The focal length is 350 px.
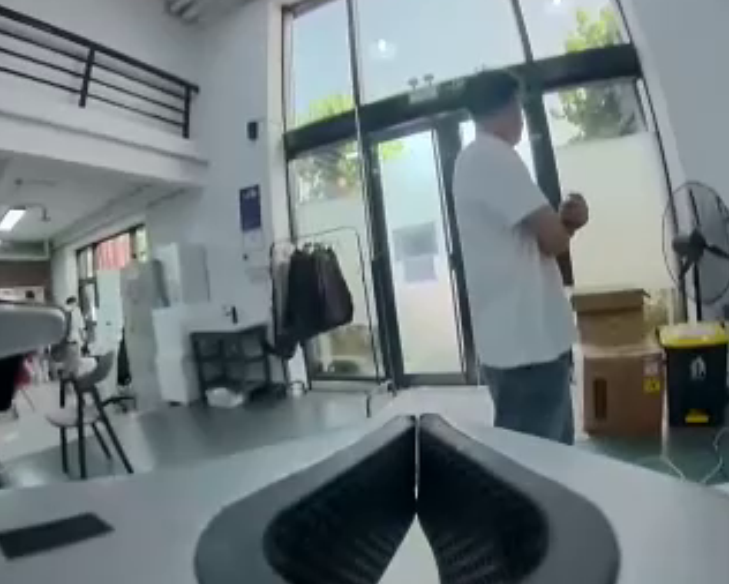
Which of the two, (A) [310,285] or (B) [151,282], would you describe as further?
(B) [151,282]

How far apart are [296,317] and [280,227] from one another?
3.304 ft

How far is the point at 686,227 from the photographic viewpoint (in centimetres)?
176.6

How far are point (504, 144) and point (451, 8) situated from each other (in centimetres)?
274.5

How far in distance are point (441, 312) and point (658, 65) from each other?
8.537 ft

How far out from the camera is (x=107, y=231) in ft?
17.183

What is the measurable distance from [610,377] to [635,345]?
0.293 m

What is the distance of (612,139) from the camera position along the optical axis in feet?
6.869

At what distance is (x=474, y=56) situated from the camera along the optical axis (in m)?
2.511

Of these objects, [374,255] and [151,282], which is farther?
[151,282]

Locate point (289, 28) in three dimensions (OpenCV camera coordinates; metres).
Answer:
(-0.956, -2.946, 3.359)

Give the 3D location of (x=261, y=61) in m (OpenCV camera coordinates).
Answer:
(-1.164, -2.392, 3.233)

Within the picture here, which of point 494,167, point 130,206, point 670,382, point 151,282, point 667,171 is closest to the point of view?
point 494,167

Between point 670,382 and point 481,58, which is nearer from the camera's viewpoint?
point 670,382

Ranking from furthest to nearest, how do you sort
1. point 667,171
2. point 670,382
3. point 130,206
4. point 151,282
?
1. point 130,206
2. point 151,282
3. point 667,171
4. point 670,382

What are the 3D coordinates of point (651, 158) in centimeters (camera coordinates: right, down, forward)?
(214.4, -97.7, 196.9)

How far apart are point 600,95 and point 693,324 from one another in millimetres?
1852

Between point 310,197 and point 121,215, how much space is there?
3296 mm

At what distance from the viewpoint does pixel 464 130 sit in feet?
8.659

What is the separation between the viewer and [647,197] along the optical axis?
203.0 cm

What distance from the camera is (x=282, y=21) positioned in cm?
334.1

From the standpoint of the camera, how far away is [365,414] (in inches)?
107.73

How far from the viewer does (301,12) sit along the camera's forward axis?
330.0 cm
